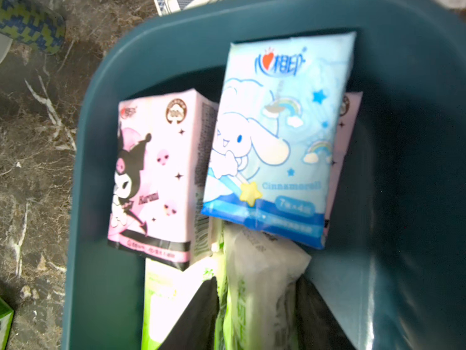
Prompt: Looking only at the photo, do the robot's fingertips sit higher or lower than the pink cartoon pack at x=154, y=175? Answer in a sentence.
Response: In the photo, the robot's fingertips appear lower than the pink cartoon pack at x=154, y=175.

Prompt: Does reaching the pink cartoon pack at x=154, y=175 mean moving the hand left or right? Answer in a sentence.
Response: To center on the pink cartoon pack at x=154, y=175, the arm must translate left.

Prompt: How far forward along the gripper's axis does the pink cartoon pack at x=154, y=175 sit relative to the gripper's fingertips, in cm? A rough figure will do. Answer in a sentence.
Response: Measured along the approach axis, the fingertips are short of the pink cartoon pack at x=154, y=175 by 2 cm.

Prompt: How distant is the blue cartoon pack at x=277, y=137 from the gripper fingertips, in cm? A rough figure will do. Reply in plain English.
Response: Straight-line range from the fingertips to the blue cartoon pack at x=277, y=137: 6 cm.

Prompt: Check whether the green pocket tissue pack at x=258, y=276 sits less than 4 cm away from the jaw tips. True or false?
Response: true

